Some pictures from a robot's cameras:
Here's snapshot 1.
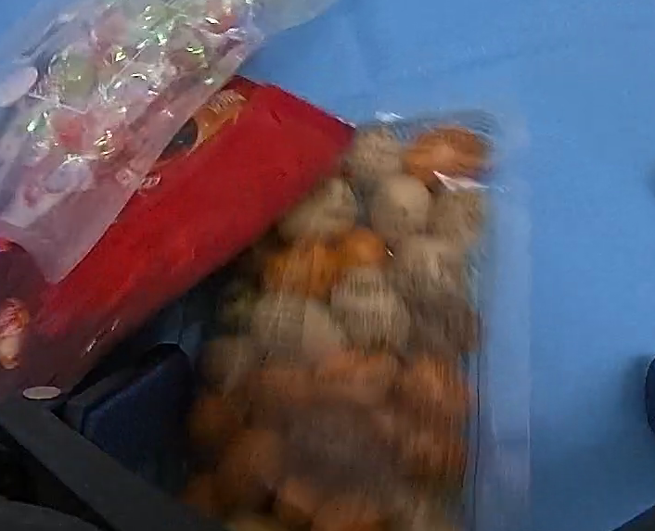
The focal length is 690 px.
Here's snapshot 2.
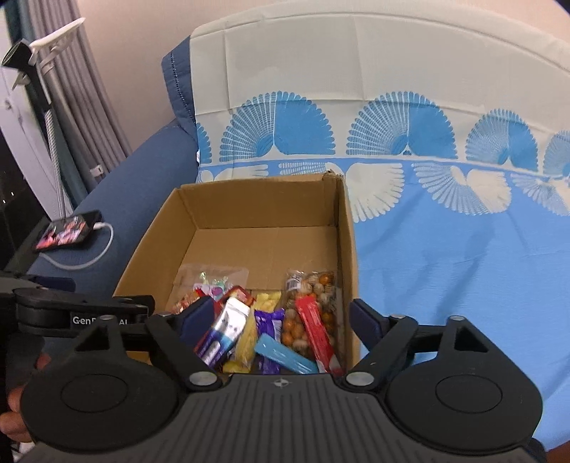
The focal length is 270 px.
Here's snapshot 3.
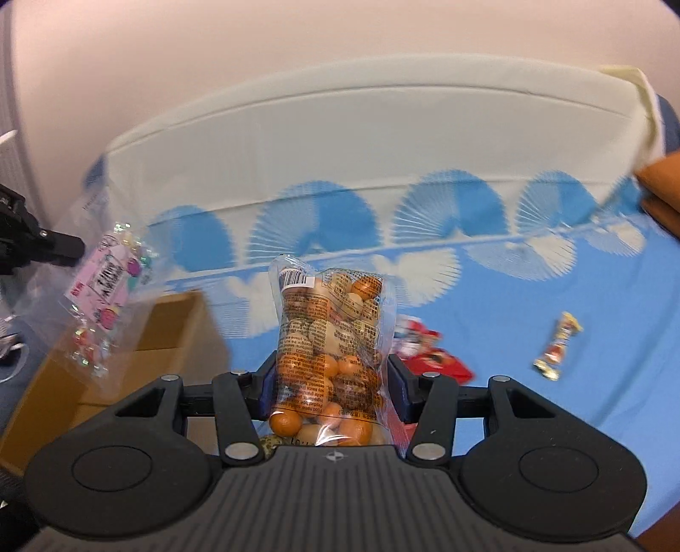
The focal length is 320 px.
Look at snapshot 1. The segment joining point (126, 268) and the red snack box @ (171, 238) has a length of 1.1 centimeters.
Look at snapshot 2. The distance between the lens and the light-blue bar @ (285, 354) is 27.5 centimeters.
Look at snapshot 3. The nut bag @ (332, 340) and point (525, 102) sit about 77.4 centimeters from each other.
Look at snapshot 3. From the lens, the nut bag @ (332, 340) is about 13.3 centimeters away.
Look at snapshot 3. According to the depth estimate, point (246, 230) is 63.4 centimeters from the camera.
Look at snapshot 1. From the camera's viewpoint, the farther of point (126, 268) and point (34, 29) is point (34, 29).
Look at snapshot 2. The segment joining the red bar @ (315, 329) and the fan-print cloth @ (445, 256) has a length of 26.7 centimeters.
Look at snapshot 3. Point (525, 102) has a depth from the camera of 56.5 centimeters.
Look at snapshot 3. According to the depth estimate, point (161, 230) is 62.7 centimeters from the camera.
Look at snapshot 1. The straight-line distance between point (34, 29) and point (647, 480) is 23.9 centimeters.
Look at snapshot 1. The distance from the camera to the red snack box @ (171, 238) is 14.3 centimeters.
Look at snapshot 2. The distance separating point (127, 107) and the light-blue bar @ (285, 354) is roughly 104.1 centimeters.
